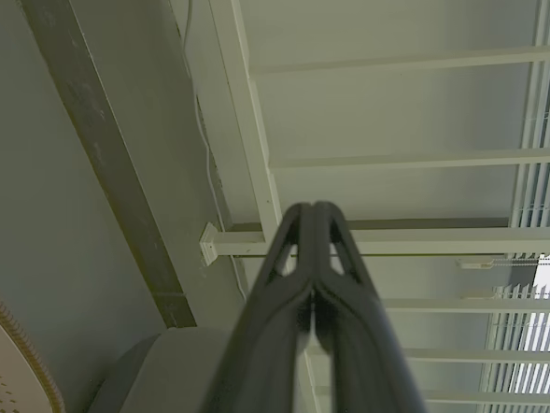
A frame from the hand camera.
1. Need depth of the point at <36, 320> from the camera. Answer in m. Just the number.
0.639
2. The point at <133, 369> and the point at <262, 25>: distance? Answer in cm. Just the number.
70.7
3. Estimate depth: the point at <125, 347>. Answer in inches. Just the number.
33.2
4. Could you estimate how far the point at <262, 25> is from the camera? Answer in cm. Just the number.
95.8
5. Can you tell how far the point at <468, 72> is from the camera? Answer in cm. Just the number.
93.5
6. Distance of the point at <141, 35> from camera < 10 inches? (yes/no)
No
